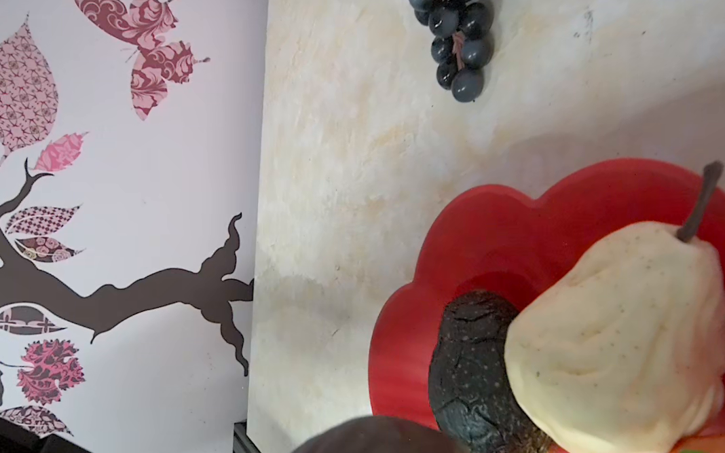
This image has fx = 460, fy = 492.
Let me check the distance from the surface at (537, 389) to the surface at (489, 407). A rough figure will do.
2 inches.

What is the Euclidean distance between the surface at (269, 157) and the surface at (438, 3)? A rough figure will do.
17 inches.

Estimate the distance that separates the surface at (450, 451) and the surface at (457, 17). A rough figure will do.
10 inches.

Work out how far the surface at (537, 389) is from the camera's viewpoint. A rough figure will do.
6 inches.

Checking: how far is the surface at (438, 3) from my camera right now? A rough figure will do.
11 inches.

